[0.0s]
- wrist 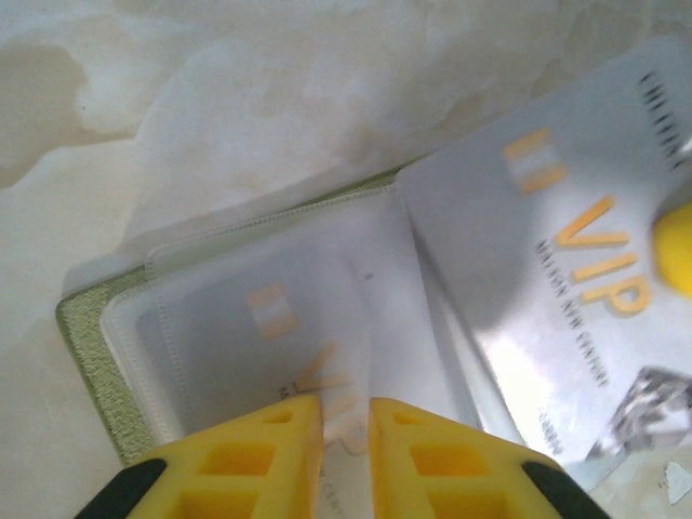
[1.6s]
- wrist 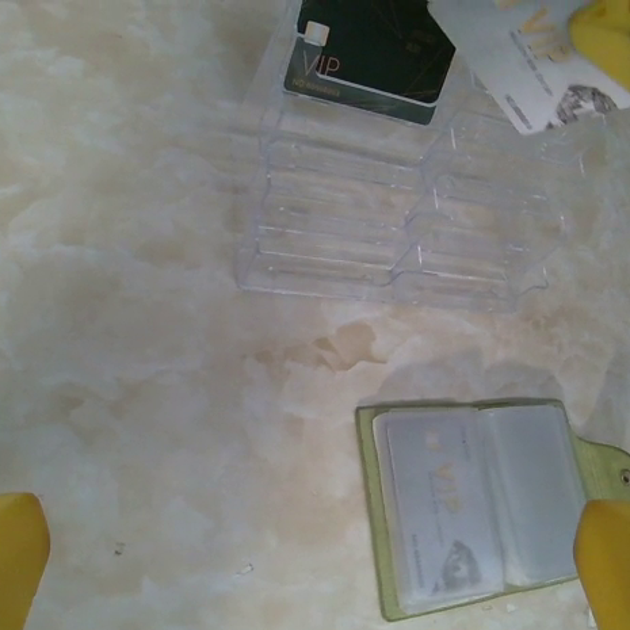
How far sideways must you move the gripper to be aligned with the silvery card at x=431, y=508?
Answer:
2.5 in to the right
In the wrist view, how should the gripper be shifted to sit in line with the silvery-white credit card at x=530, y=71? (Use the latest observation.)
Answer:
3.6 in to the right, then 2.8 in up
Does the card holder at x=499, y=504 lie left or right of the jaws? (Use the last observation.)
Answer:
right
